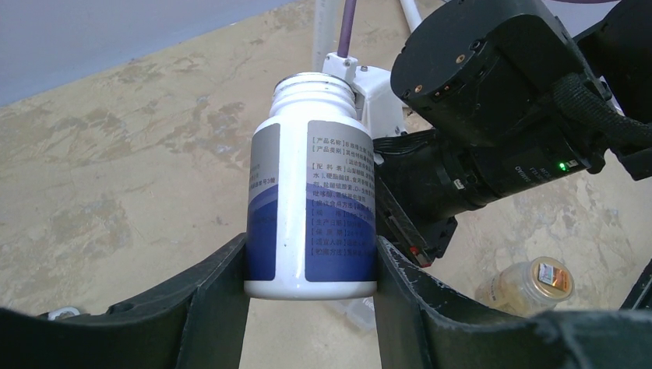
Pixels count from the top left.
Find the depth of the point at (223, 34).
59.0 centimetres
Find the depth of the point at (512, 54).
14.1 centimetres
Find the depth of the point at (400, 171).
23.7 centimetres
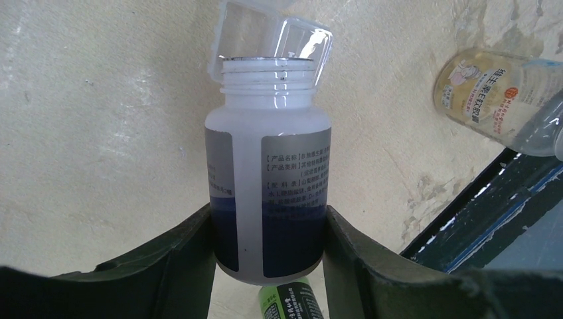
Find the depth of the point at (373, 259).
7.9 centimetres
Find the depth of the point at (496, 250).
32.7 centimetres
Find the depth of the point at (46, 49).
13.3 centimetres
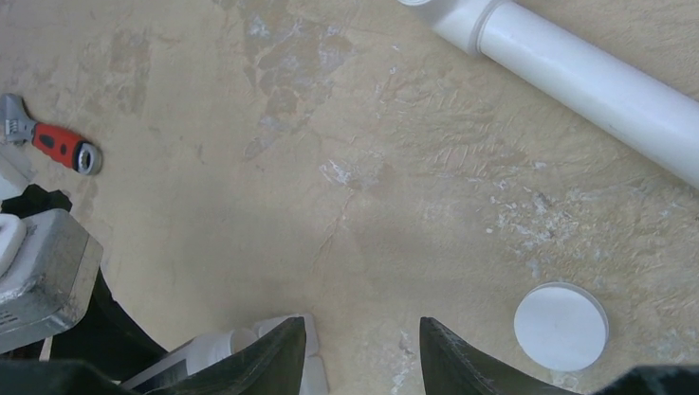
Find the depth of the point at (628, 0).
18.1 centimetres
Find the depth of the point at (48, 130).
47.1 centimetres
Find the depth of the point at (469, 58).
22.1 centimetres
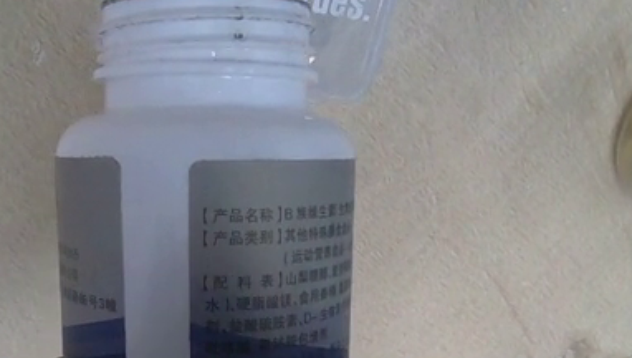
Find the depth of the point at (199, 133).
9.7 centimetres
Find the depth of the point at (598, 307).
25.0 centimetres
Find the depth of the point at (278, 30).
10.2 centimetres
